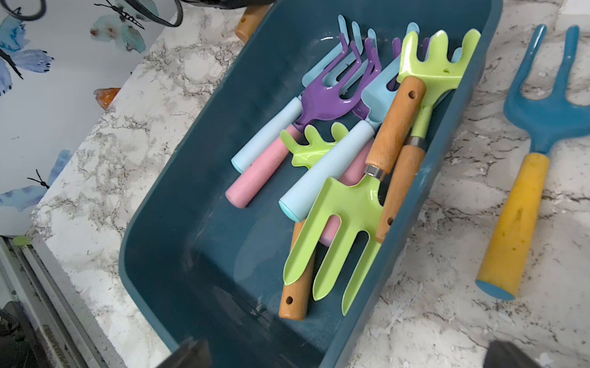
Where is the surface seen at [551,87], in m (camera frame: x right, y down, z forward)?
(0.215, -0.076, 0.226)

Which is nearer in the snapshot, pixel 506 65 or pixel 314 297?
pixel 314 297

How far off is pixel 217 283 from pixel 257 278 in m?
0.045

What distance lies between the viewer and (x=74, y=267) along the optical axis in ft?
1.548

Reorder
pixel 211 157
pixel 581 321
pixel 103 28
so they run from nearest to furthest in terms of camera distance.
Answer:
1. pixel 581 321
2. pixel 211 157
3. pixel 103 28

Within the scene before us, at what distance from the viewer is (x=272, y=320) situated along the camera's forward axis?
0.272 meters

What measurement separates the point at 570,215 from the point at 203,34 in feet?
1.909

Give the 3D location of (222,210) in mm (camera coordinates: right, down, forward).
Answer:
(-78, 28, 358)

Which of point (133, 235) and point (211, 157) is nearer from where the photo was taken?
point (133, 235)

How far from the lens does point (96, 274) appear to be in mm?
438

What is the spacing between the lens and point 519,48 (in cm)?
25.5

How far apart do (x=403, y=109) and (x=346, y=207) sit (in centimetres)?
8.9

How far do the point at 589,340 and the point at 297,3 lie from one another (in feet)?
1.231

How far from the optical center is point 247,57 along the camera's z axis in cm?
34.1

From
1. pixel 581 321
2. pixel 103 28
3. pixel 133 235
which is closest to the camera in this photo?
pixel 581 321

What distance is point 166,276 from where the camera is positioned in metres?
0.315

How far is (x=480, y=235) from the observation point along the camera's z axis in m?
0.213

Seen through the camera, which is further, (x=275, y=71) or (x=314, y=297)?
(x=275, y=71)

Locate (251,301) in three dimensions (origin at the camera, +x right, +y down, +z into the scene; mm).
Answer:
(-39, 104, 292)

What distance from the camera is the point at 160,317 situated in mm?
251

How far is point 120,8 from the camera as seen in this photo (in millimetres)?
669

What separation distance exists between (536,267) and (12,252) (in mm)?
784

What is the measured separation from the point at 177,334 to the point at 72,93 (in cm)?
59.9
